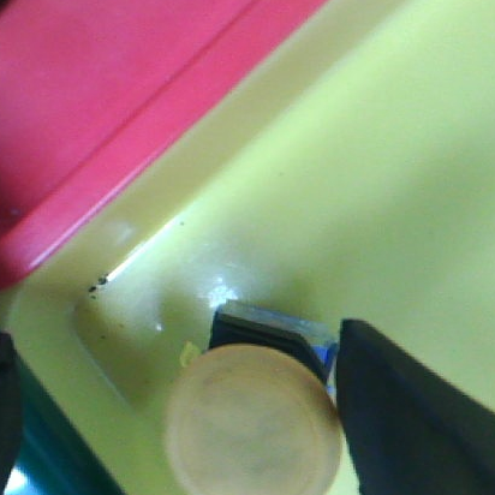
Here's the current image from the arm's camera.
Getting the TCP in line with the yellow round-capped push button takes 1.3 cm right and 0.6 cm down.
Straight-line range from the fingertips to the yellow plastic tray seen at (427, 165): 11.9 cm.
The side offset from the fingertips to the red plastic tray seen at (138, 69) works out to 1.5 cm left.
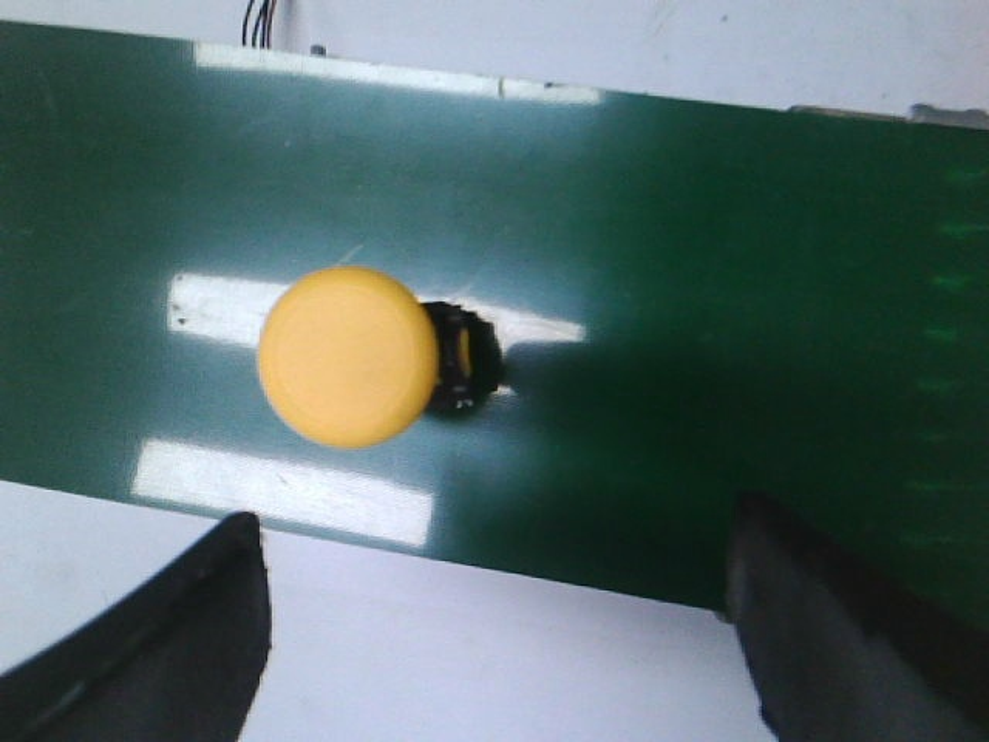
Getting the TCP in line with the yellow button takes 2.9 cm left and 2.3 cm up.
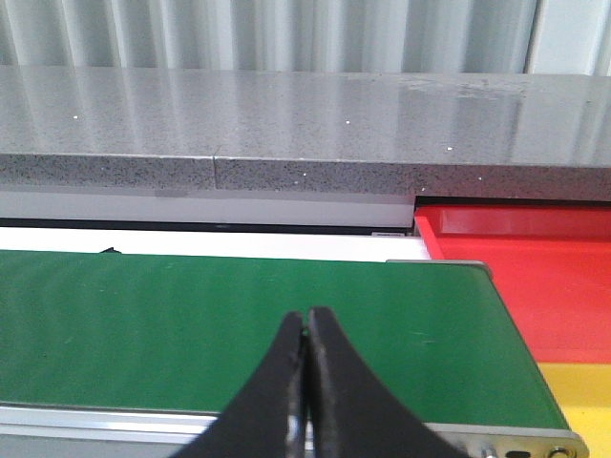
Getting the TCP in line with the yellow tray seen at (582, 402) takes 18.6 cm right and 15.9 cm down.
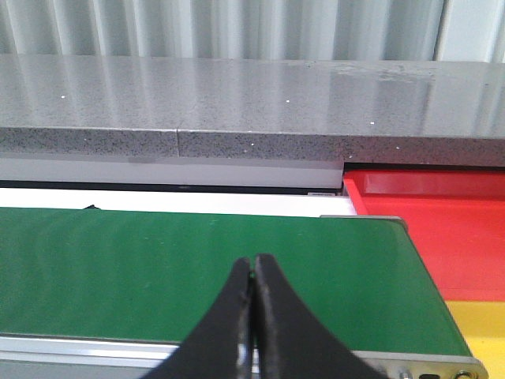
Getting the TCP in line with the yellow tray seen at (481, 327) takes 18.5 cm right and 15.4 cm down.
